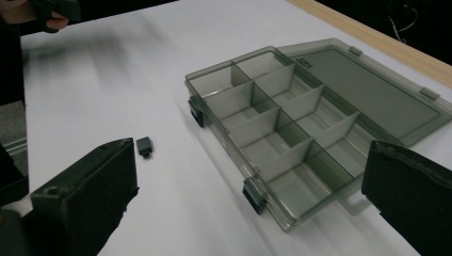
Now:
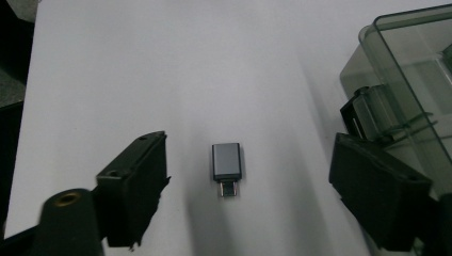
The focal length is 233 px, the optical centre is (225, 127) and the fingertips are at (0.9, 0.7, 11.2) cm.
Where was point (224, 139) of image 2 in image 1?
[141, 137]
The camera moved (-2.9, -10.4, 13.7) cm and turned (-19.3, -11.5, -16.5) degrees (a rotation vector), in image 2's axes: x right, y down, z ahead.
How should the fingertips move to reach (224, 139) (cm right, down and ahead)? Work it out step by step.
In image 1: (141, 137)
Lens distortion: small
Without the rotation = (141, 137) rotated by (19.3, 11.5, 16.5) degrees = (199, 41)
Disparity in y = 41 − 139 = -98 px
Pixels from centre = 41 − 127 = -86 px
Depth = (focal length × move down − pixels from centre × move ahead) / disparity = (233 × (-10.4) − (-86) × 13.7) / (-98) = (-2423.2 − (-1178.2)) / (-98) = -1245 / (-98) = 12.7 cm
Right of the camera = (x − centre x) × depth / focal length = (224 − 225) × 12.7 / 233 = -0.1 cm
Down from the camera = (y − centre y) × depth / focal length = (139 − 127) × 12.7 / 233 = 0.7 cm
Offset = (right, down, depth) − fingertips = (-0.1, 0.7, 12.7) − (0.9, 0.7, 11.2) = (-1.0, 0.0, 1.5) cm
Between the fingers? maybe
